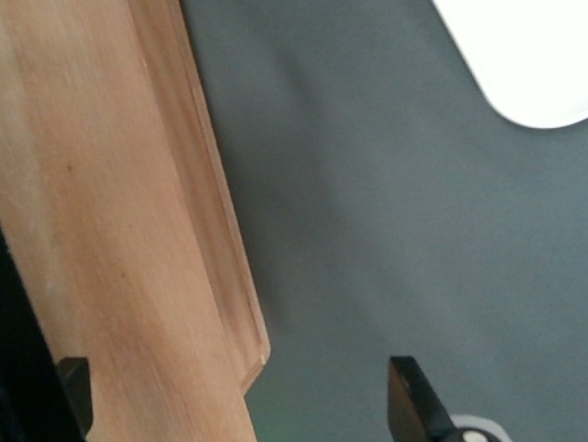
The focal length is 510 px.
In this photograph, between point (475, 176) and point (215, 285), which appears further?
point (215, 285)

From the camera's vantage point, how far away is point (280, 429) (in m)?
0.48

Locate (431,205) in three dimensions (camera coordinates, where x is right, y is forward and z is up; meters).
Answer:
(0.090, 0.339, 0.011)

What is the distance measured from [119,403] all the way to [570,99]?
270 mm

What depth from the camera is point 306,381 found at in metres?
0.45

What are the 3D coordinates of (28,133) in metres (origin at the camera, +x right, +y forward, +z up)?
(-0.076, 0.140, 0.025)

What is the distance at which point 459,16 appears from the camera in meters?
0.28

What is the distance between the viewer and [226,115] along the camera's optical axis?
14.65 inches

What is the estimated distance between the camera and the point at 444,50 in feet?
0.97

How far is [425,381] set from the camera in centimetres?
12.8

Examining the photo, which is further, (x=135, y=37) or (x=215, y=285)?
(x=215, y=285)

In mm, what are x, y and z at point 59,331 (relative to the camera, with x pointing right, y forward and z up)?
(-67, 144, -32)

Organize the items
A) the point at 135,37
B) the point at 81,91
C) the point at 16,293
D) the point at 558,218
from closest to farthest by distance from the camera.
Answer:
the point at 16,293, the point at 81,91, the point at 135,37, the point at 558,218

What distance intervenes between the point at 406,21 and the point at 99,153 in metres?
0.21

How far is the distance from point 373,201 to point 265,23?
0.14 m

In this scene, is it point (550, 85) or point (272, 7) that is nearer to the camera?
point (550, 85)

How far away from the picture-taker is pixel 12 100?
0.14 metres

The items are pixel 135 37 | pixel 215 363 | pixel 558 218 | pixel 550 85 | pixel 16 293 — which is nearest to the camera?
pixel 16 293

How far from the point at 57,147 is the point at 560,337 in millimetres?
325

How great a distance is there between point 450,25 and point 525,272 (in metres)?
0.16

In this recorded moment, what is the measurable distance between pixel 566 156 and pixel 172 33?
0.853 ft

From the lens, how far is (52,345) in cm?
14.1

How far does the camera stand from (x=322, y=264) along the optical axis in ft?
1.28
